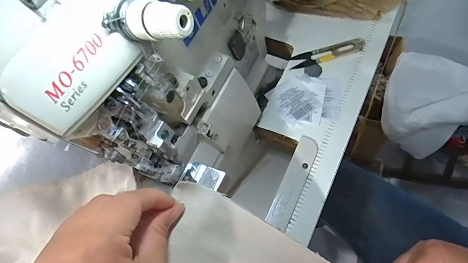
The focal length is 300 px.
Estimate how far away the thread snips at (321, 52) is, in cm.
40.5
